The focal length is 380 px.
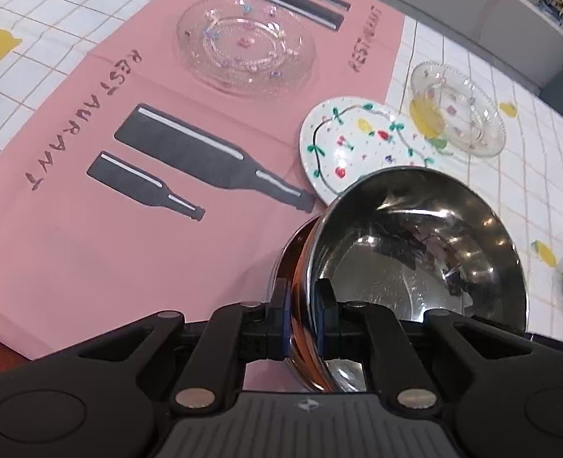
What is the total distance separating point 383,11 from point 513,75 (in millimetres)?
1301

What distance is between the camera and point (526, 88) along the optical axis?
135.1 cm

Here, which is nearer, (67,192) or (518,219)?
(67,192)

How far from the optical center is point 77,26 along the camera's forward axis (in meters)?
0.321

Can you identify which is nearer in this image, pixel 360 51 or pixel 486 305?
pixel 486 305

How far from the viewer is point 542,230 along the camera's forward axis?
1.285 ft

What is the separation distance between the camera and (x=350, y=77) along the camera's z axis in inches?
15.43

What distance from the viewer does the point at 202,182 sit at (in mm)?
294

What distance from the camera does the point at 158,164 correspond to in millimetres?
289

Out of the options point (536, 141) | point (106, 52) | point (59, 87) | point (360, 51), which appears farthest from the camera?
point (536, 141)

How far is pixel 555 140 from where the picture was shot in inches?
19.30

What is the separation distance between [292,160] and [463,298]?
0.191 meters

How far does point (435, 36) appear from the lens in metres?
0.494

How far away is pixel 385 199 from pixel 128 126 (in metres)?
0.224

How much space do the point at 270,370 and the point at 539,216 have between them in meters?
0.384

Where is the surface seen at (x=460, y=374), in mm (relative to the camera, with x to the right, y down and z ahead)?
(37, 32, 70)

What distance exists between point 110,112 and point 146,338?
272mm

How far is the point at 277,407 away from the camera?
61mm

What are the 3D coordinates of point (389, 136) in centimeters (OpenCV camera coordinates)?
(10.9, -9.3, 36.4)

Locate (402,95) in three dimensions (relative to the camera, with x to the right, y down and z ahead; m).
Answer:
(0.141, -0.155, 0.406)

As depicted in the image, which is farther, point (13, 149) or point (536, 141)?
point (536, 141)

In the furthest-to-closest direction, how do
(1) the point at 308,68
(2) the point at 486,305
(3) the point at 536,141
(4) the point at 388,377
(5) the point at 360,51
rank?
(3) the point at 536,141 > (5) the point at 360,51 > (1) the point at 308,68 > (2) the point at 486,305 > (4) the point at 388,377

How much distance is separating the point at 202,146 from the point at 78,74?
0.486 ft
